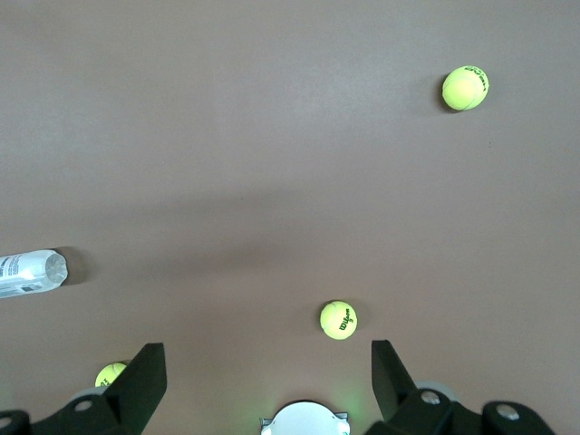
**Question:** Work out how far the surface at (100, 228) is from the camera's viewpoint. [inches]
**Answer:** 25.8in.

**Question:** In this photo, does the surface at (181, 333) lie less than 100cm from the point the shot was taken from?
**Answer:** Yes.

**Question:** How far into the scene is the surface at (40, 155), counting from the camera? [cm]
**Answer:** 62.3cm.

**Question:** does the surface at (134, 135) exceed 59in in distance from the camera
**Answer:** No.

